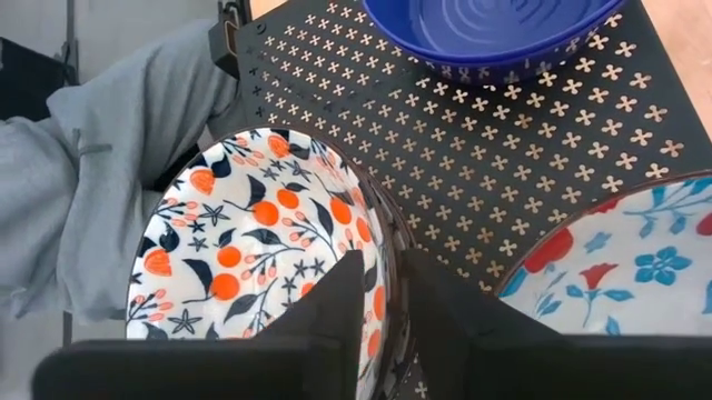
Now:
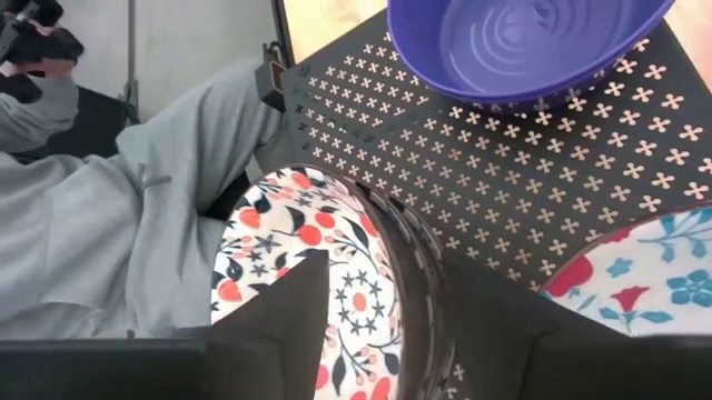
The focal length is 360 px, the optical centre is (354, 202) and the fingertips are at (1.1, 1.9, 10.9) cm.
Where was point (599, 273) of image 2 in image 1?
[576, 248]
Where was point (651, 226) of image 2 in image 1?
[640, 196]
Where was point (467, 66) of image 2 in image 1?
[437, 31]
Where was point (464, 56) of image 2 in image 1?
[434, 20]
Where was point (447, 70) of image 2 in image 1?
[416, 34]
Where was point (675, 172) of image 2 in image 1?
[638, 153]
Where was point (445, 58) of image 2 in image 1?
[414, 22]
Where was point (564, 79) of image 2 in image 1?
[536, 44]
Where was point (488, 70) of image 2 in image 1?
[459, 36]
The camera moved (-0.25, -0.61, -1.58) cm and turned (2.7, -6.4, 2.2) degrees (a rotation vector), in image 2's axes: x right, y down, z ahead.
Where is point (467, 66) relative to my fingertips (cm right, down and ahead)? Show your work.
Match in image 1: (437, 31)
Lens distortion: small
With the camera's turn undone = (437, 31) rotated by (-2.7, 6.4, -2.2) degrees = (472, 43)
Shift in y = 43 - 66 = -23 px
Pixels from centre = 43 - 202 = -159 px
Depth = (focal length * move down - pixels from centre * move ahead) / shift = (360 * (-0.61) - (-159) * (-1.58)) / (-23) = (-219.6 - 251.22) / (-23) = -470.82 / (-23) = 20.5 cm
Right of the camera = (x - centre x) * depth / focal length = (467 - 354) * 20.5 / 360 = 6.4 cm
Down from the camera = (y - centre y) * depth / focal length = (66 - 202) * 20.5 / 360 = -7.7 cm
Offset = (right, down, depth) - fingertips = (6.4, -7.7, 20.5) - (1.1, 1.9, 10.9) = (5.3, -9.6, 9.6) cm
Between the fingers? no
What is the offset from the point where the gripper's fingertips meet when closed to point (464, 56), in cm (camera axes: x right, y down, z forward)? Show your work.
Match in image 1: (434, 20)
Lens distortion: small
With the camera's turn undone = (434, 20) rotated by (-2.7, 6.4, -2.2) degrees = (468, 32)
Shift in y = 32 - 56 = -24 px
Pixels from centre = 32 - 202 = -170 px
Depth = (focal length * move down - pixels from centre * move ahead) / shift = (360 * (-0.61) - (-170) * (-1.58)) / (-24) = (-219.6 - 268.6) / (-24) = -488.2 / (-24) = 20.3 cm
Right of the camera = (x - centre x) * depth / focal length = (464 - 354) * 20.3 / 360 = 6.2 cm
Down from the camera = (y - centre y) * depth / focal length = (56 - 202) * 20.3 / 360 = -8.2 cm
Offset = (right, down, depth) - fingertips = (6.2, -8.2, 20.3) - (1.1, 1.9, 10.9) = (5.1, -10.1, 9.4) cm
Between the fingers? no
